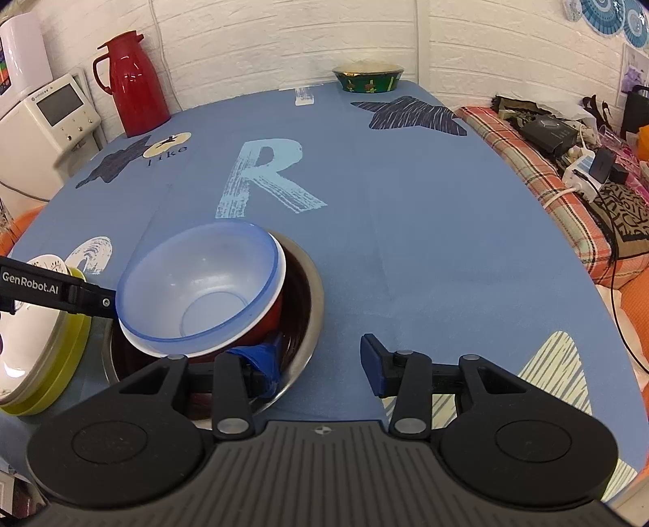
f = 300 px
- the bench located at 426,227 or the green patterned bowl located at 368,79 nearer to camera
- The bench
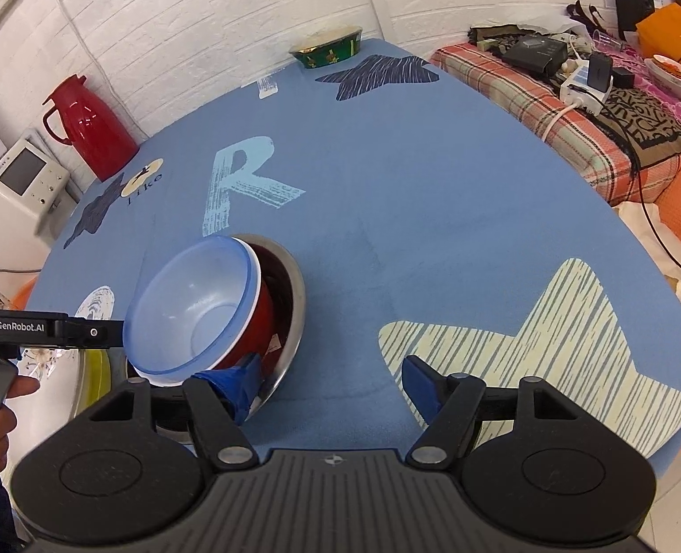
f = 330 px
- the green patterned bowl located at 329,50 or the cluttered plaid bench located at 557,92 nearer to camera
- The cluttered plaid bench
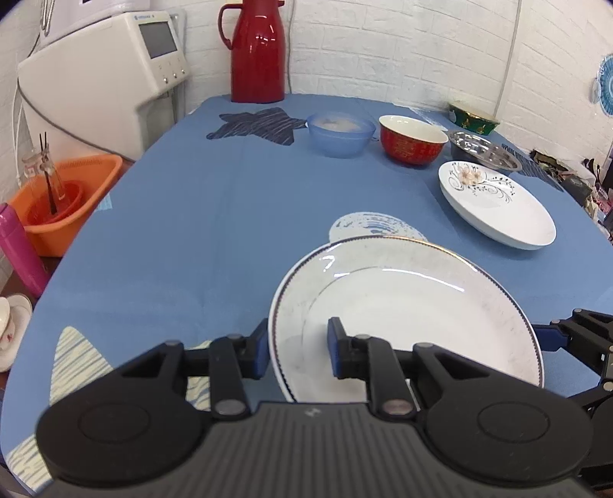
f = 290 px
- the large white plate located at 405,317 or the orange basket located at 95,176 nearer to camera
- The large white plate
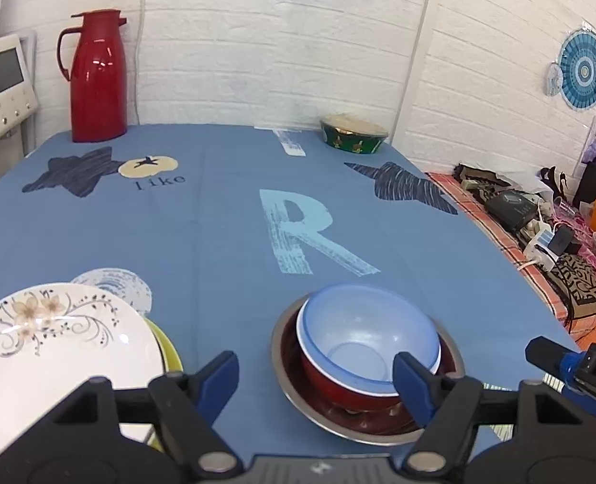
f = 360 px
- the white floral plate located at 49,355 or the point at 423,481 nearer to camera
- The point at 423,481
